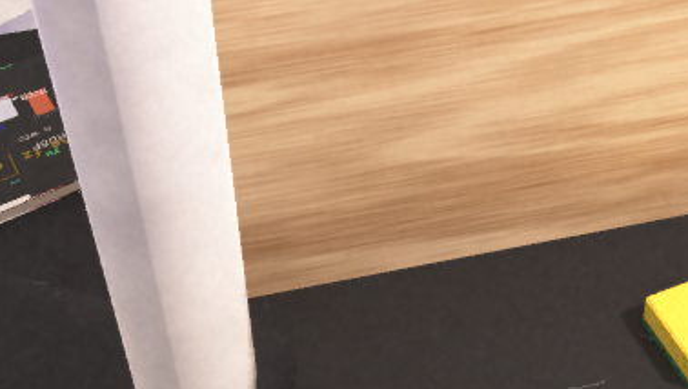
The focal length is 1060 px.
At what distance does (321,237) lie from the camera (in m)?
0.75

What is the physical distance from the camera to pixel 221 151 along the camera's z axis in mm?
427

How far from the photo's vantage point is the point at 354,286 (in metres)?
0.78

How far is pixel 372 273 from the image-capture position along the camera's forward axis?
0.79 metres

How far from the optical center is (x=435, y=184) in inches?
28.87

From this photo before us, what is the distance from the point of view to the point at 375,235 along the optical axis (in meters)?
0.76
